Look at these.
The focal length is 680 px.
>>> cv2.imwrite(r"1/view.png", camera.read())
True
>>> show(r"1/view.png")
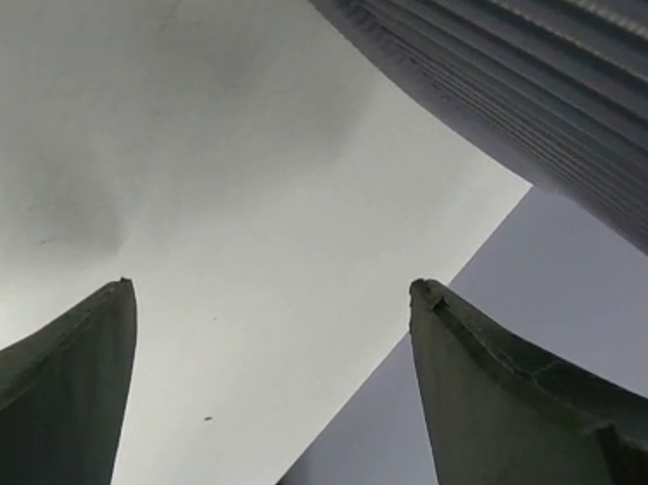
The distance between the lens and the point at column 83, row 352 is 0.107m.
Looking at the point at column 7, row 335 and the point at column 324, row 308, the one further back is the point at column 324, row 308.
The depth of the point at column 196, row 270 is 0.177m.
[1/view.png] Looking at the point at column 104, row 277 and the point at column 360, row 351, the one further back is the point at column 360, row 351.
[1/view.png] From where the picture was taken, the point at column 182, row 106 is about 0.137m away.
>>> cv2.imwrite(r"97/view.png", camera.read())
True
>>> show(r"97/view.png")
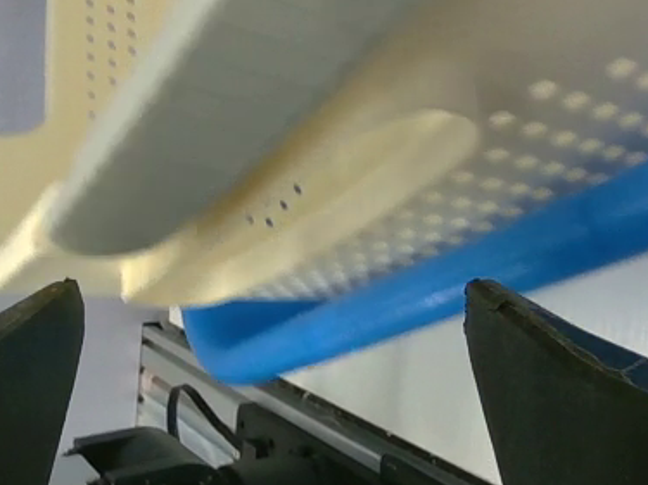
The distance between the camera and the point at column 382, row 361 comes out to 0.389m.
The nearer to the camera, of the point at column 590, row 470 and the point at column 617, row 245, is the point at column 590, row 470.
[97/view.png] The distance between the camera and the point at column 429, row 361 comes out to 0.358m.
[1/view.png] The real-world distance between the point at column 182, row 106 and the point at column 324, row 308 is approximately 0.105m.
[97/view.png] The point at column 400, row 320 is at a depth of 0.226m.
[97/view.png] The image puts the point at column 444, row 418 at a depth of 0.350m.
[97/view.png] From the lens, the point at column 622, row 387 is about 0.089m away.
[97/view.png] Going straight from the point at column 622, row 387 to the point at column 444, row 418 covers 0.271m.
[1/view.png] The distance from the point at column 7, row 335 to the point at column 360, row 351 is 0.140m.
